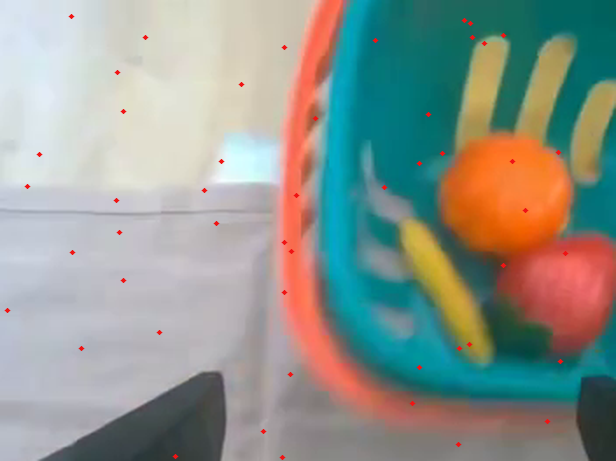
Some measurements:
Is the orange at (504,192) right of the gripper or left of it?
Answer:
right
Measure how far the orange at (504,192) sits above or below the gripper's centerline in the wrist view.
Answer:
up by 0.024 metres
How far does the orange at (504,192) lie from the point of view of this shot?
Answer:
approximately 0.208 metres
